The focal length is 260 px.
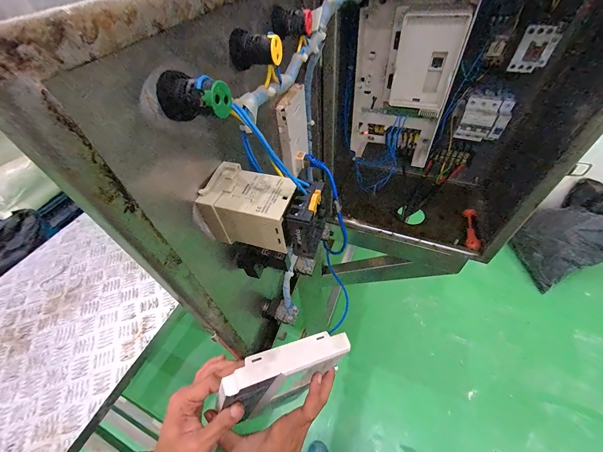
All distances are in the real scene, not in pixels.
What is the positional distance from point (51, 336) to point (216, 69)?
0.686 m

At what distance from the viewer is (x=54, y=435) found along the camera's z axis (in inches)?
16.98

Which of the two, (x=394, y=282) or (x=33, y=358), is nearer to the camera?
(x=33, y=358)

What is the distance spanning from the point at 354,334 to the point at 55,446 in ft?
4.067

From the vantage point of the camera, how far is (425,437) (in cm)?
108.5

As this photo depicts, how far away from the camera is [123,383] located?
0.484 m

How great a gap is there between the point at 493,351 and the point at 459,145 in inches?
48.94

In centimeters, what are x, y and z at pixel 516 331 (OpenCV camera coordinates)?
(106.2, 52.0, 126.3)

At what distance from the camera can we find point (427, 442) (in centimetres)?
106.7

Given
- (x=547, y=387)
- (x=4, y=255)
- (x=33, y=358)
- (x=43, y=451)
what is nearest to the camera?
(x=43, y=451)

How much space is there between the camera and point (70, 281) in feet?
2.065

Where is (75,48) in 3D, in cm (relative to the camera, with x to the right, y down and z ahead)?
(-8.3, -6.5, 9.4)

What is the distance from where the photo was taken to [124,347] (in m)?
0.517

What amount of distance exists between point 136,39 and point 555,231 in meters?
1.958

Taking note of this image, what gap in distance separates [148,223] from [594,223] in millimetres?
2011

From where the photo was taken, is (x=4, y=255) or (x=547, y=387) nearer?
(x=4, y=255)

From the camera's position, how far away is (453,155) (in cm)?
59.6

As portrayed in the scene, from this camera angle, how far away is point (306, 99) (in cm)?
35.6

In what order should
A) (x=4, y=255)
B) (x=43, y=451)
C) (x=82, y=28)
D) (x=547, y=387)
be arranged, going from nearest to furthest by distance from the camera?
(x=82, y=28) < (x=43, y=451) < (x=4, y=255) < (x=547, y=387)

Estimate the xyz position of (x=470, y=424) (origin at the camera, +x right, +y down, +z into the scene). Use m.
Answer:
(0.696, 0.821, 1.053)

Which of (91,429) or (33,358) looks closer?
(91,429)

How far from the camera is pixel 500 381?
1245 millimetres

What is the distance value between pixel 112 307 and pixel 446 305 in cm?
151.7
